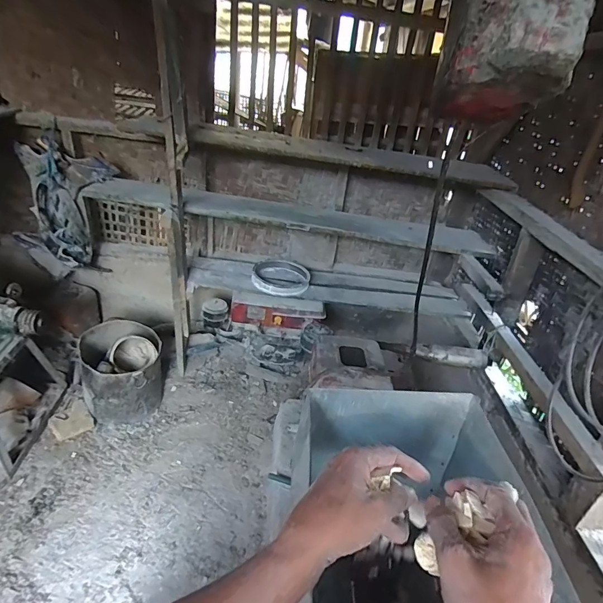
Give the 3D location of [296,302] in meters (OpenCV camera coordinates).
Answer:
(-0.022, 0.007, 1.869)

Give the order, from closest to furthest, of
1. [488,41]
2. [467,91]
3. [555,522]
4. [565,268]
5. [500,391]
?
1. [488,41]
2. [467,91]
3. [555,522]
4. [565,268]
5. [500,391]

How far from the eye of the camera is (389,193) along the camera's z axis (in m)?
1.937

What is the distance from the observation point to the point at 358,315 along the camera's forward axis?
2256 mm

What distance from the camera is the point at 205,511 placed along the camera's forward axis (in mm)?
1466

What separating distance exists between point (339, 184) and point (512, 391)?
3.761ft

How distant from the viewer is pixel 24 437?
1.544 meters

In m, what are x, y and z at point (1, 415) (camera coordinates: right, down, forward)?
(-1.203, 0.455, 1.590)

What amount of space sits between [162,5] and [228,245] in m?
1.194

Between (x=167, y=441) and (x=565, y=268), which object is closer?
(x=565, y=268)

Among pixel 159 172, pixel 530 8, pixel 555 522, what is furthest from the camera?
pixel 159 172

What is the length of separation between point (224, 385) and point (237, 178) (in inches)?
40.07

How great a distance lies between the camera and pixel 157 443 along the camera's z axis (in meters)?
1.680

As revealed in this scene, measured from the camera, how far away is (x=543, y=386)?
116.7cm

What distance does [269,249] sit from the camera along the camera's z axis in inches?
83.41

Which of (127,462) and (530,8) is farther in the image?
(127,462)

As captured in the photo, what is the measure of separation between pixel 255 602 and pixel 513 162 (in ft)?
5.727

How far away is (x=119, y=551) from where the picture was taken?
1310 millimetres

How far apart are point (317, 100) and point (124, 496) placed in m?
1.759

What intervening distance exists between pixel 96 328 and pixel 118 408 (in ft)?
1.215

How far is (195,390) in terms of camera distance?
1958 millimetres

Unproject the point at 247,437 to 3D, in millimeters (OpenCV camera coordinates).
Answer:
(-244, 610, 1781)

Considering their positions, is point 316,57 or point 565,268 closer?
point 565,268
